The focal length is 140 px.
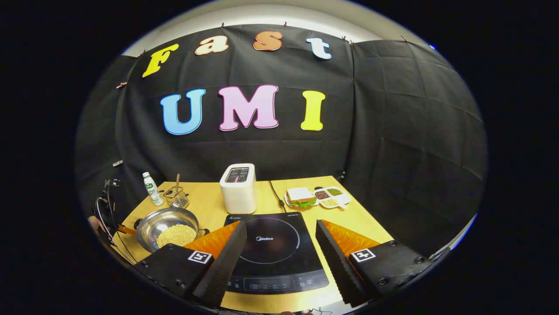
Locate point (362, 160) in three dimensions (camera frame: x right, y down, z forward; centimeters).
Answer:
(62.6, -0.4, 93.7)

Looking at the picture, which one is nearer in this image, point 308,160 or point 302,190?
point 302,190

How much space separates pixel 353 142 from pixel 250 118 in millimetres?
793

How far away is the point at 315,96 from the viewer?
86.5 cm

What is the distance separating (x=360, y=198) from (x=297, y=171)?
0.592m

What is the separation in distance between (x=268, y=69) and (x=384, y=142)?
37.79 inches

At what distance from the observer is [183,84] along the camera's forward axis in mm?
627

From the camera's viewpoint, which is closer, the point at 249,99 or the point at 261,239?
the point at 261,239

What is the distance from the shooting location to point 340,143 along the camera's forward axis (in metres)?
1.022

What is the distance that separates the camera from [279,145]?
0.940m

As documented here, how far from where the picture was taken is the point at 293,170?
3.338ft

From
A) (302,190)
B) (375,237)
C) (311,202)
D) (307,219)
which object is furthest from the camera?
(302,190)

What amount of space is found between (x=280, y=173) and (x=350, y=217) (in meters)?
0.617

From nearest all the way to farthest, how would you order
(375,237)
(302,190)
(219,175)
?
(375,237), (302,190), (219,175)

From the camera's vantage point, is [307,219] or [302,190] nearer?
[307,219]

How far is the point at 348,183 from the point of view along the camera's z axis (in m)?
1.077

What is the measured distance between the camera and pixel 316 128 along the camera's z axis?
3.104 ft

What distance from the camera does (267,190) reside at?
0.743 metres

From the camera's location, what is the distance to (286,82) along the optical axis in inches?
31.44

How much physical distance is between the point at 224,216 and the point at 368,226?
58.4cm

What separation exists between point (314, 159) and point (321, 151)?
9.0 centimetres

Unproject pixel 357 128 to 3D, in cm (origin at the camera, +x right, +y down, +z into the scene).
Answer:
(59.6, -28.1, 94.9)

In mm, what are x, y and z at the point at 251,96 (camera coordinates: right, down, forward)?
(-179, -457, 792)
